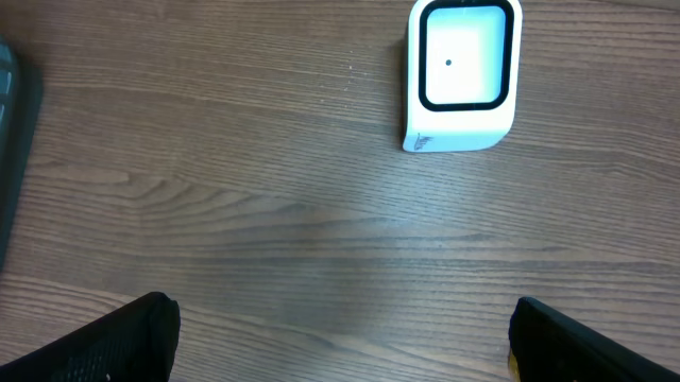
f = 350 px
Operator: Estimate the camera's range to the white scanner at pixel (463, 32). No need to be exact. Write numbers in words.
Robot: Twenty-seven centimetres
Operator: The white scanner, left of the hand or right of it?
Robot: Right
